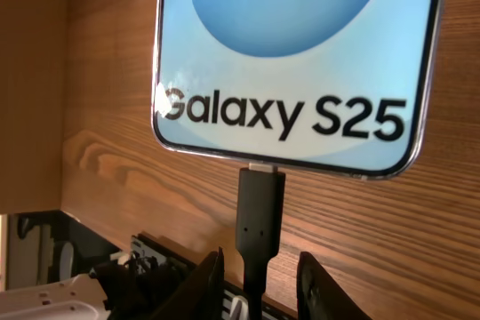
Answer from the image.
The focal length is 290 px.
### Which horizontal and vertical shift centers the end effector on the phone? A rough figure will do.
Roughly 1 centimetre right and 6 centimetres up.

